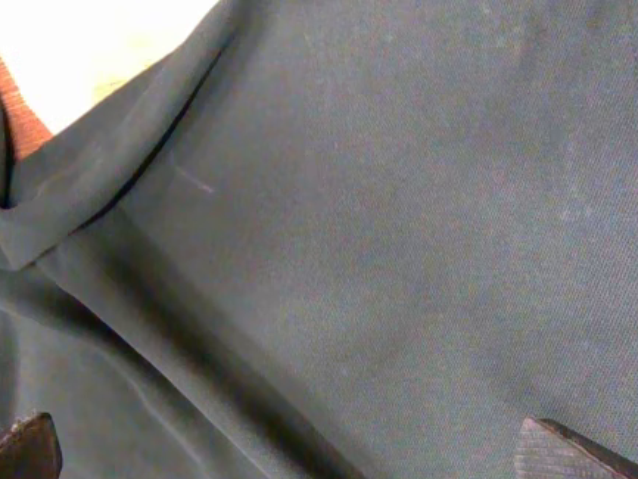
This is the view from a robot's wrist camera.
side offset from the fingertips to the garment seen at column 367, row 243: right by 26 millimeters
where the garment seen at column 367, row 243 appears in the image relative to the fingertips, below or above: above
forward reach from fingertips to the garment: 97 millimeters
